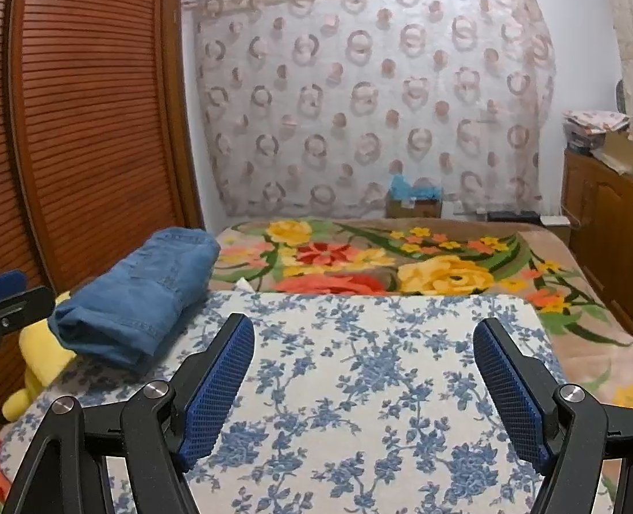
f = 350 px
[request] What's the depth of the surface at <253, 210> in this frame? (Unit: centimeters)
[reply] roughly 240.9 centimeters
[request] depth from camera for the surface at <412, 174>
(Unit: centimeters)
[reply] roughly 206.9 centimeters
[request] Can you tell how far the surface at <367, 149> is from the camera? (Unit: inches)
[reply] roughly 81.3 inches
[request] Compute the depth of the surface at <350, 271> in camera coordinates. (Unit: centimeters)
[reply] roughly 120.3 centimeters
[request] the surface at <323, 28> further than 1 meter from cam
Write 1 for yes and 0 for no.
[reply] 1
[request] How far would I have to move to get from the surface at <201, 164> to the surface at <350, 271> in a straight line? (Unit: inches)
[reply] roughly 63.5 inches
